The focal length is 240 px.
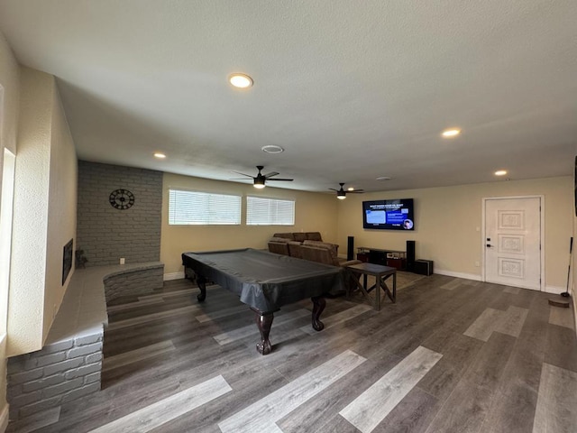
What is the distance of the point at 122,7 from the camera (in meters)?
1.10

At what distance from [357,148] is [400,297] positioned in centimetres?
300

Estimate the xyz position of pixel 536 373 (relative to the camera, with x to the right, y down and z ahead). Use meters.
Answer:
(2.34, 1.48, 2.24)

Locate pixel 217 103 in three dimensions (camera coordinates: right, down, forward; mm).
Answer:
(-598, -955, 2004)

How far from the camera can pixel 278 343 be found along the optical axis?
2.75 metres

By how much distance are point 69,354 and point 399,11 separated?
10.0 feet

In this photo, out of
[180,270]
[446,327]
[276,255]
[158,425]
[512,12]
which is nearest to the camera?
[512,12]

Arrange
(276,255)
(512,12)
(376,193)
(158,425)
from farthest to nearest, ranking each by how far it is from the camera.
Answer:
(376,193) > (276,255) > (158,425) > (512,12)

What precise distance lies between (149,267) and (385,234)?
6512 mm

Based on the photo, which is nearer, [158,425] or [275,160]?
[158,425]

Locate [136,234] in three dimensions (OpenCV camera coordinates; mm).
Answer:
(-3125, 380, 4883)

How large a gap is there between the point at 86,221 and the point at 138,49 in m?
4.31

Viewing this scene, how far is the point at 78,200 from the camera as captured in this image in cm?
432

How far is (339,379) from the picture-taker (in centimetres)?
213

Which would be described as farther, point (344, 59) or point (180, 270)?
point (180, 270)

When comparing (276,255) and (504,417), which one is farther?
(276,255)

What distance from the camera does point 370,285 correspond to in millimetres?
5094

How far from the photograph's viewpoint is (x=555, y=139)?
8.68 ft

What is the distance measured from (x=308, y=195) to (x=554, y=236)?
5900mm

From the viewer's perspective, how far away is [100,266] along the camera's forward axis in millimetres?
4469

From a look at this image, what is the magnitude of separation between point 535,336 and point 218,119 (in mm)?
4543

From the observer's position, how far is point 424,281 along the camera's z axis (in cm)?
559

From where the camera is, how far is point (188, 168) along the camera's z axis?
4.61m
